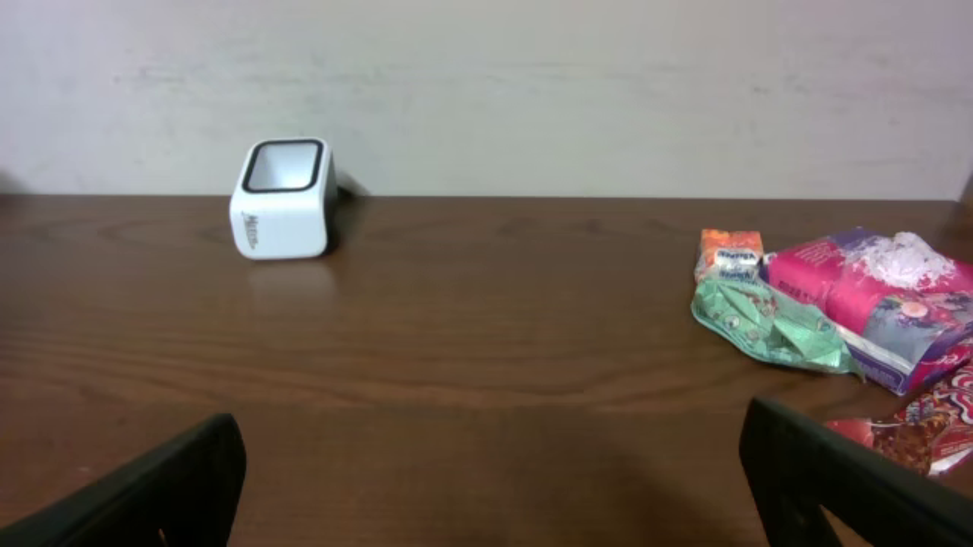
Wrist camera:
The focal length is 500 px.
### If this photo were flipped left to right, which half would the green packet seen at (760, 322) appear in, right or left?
left

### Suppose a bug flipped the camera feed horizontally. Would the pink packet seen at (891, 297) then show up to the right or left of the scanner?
left

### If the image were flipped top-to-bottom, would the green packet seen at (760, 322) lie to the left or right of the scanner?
right

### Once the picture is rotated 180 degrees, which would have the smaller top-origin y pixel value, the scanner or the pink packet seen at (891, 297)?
the pink packet

